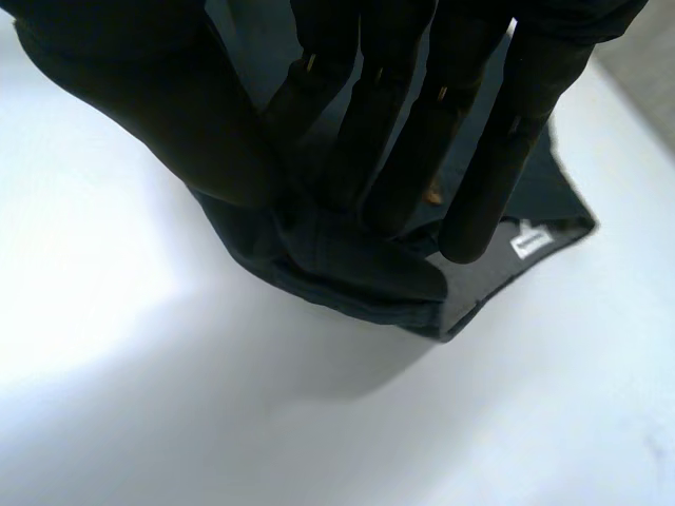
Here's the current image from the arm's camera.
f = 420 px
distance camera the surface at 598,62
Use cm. The camera is 61.1cm from the surface at 598,62.
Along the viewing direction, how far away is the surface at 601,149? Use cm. Estimated at 49.0cm.
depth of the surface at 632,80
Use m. About 0.586m.
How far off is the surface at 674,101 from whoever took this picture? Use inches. It's roughly 21.8in from the lens.
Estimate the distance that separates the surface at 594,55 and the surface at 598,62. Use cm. It's about 1.6cm.
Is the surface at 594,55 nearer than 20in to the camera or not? no
